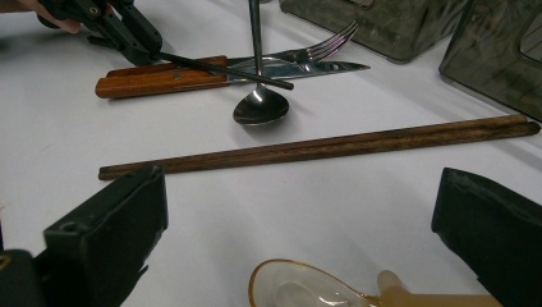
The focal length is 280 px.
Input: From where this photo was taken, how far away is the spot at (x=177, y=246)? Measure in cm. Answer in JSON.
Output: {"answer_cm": 13.4}
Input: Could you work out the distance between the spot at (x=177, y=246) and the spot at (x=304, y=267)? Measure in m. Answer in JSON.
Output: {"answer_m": 0.062}
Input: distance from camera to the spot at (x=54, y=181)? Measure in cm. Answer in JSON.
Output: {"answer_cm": 16.9}
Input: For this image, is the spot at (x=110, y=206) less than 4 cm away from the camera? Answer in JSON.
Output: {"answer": false}
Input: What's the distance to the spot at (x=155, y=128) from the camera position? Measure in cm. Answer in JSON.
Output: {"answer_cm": 18.9}
